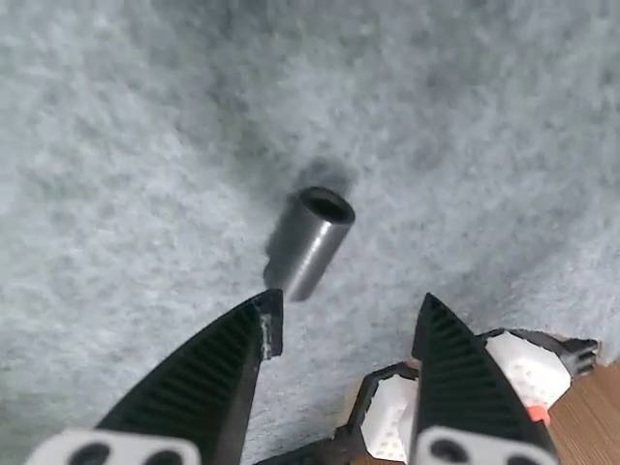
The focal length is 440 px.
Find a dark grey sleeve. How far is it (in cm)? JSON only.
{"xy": [311, 243], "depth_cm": 12.8}
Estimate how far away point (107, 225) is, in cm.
12.8
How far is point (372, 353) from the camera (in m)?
0.199
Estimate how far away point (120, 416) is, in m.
0.081
